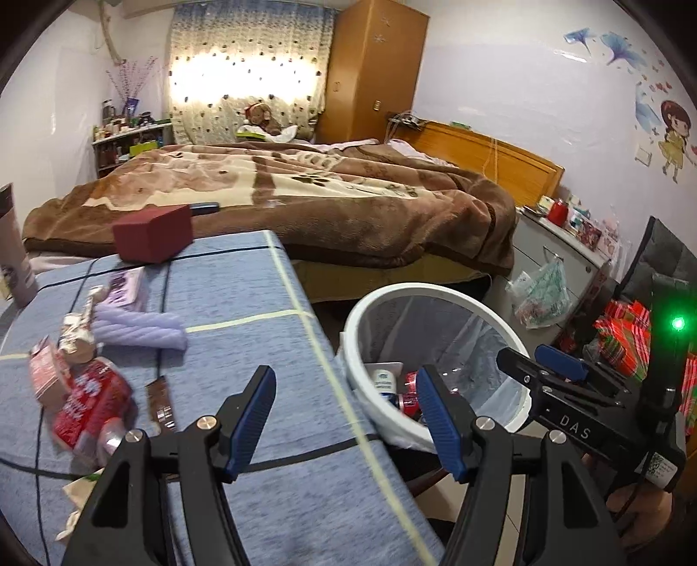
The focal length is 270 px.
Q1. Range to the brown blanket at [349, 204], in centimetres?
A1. around 68.3 cm

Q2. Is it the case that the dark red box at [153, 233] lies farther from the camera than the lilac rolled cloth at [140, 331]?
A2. yes

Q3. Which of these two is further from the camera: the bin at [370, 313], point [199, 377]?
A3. the bin at [370, 313]

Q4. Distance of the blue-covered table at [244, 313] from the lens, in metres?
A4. around 0.276 m

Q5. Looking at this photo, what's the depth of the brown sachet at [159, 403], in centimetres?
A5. around 17.6 cm

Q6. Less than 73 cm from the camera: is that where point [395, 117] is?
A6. no

